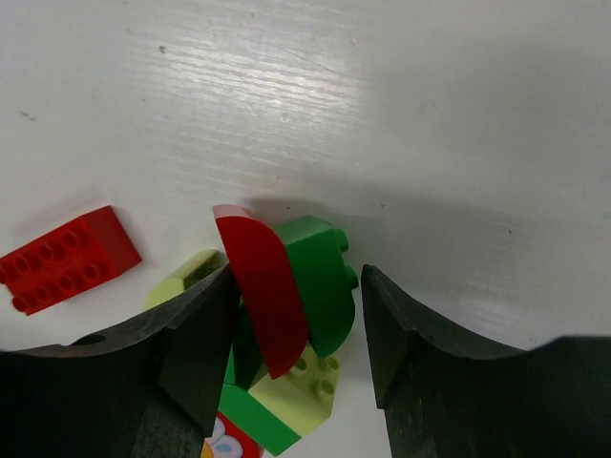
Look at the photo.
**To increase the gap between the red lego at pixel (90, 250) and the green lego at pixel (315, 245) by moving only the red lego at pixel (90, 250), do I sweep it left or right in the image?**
left

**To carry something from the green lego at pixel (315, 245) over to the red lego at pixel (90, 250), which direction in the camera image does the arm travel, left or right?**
left

